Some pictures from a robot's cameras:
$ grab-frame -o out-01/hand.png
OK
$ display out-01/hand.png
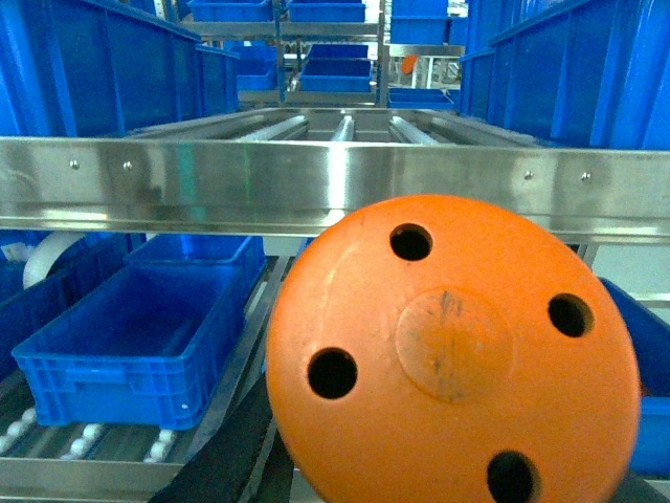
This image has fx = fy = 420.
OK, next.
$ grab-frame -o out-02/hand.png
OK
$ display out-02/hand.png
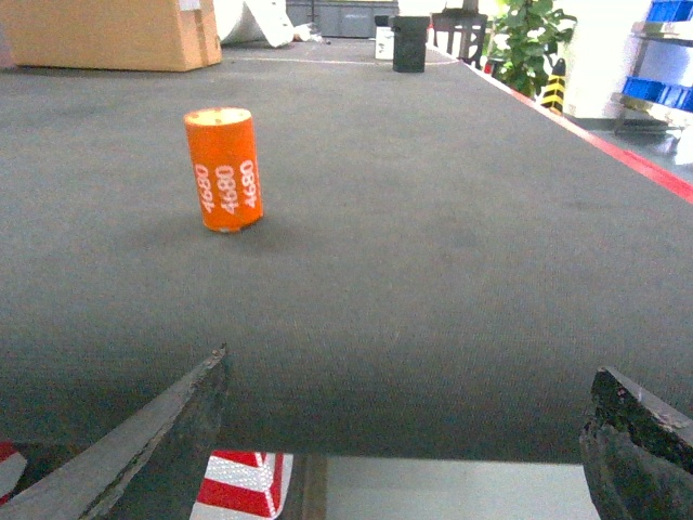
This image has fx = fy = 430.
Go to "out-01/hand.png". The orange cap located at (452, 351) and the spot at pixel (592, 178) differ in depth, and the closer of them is the orange cap located at (452, 351).
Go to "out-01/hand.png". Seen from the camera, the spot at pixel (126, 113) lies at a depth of 577 mm.
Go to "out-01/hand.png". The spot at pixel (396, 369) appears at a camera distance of 71 mm.
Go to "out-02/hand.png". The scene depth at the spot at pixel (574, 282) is 278 mm.
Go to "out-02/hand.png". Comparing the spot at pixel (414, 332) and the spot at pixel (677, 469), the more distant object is the spot at pixel (414, 332).
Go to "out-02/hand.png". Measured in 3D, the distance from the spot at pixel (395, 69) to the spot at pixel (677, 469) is 1273 mm.
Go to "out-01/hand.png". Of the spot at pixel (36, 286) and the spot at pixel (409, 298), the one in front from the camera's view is the spot at pixel (409, 298).
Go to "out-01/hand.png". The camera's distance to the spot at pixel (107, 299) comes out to 1015 mm.
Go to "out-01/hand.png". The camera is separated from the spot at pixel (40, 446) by 778 mm.
